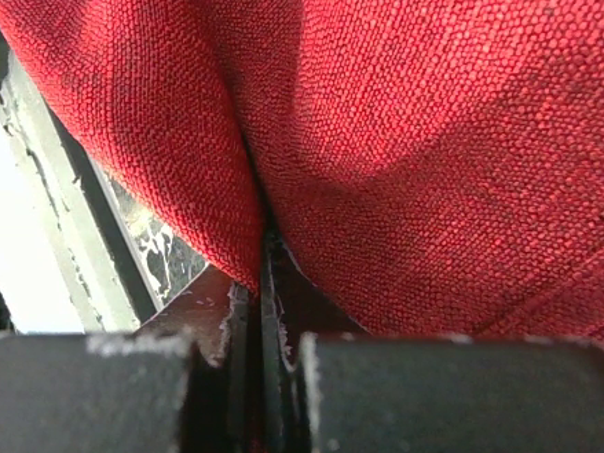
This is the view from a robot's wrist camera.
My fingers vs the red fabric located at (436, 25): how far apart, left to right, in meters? 0.029 right
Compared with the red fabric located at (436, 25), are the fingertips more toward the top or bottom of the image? bottom
